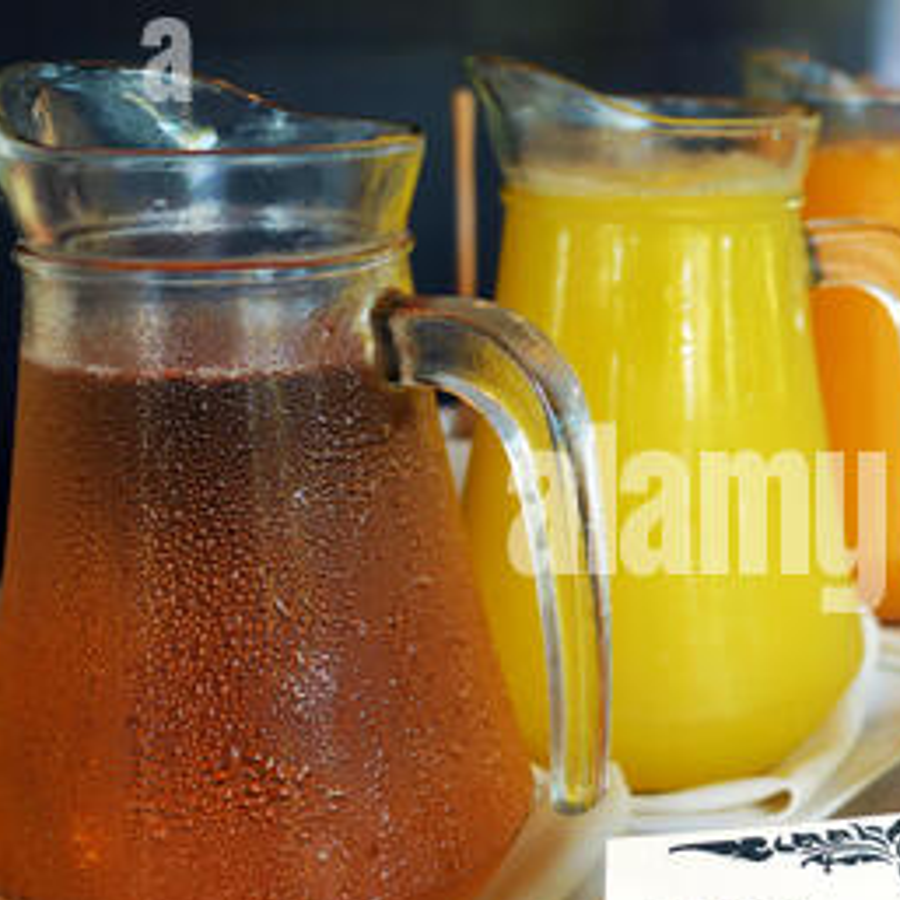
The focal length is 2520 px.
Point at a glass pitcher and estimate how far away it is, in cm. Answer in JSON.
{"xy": [253, 548], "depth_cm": 62.7}
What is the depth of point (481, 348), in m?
0.633
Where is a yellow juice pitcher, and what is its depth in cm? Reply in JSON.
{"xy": [691, 411], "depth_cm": 76.1}
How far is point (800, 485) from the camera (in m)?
0.789
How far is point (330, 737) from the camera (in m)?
0.637
